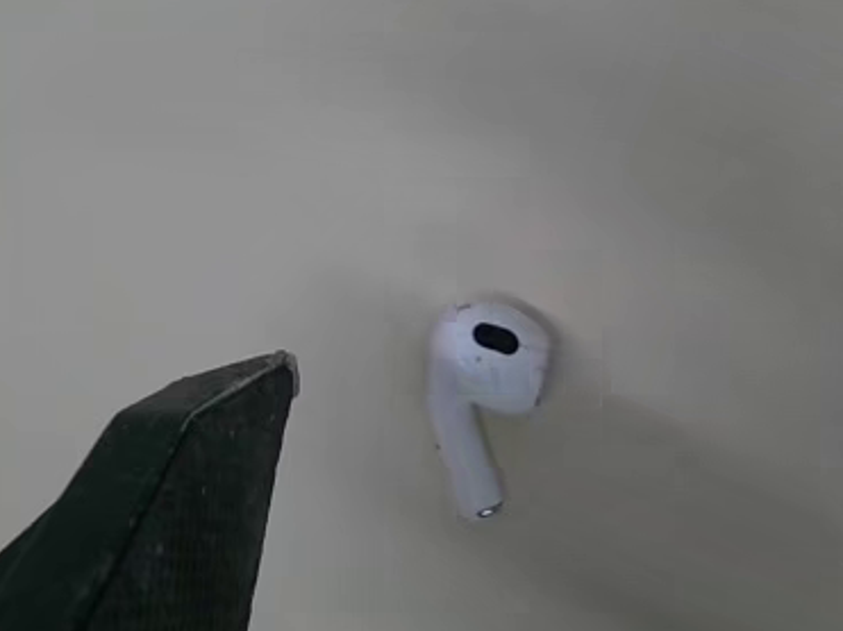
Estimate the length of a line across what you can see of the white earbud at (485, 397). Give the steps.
Real size ~ 3.1 cm
Endpoints: (476, 519), (493, 301)
Apparent size = sqrt((493 - 476)**2 + (519 - 301)**2) = 219 px
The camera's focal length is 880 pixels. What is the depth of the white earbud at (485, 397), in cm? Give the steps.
Distance = focal length * real size / apparent size = 880 * 3.1 / 219 = 12.5 cm
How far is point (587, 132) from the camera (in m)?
0.12
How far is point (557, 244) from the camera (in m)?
0.12
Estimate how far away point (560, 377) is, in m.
0.12
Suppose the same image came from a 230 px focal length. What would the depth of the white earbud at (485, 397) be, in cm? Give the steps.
Distance = focal length * real size / apparent size = 230 * 3.1 / 219 = 3.3 cm
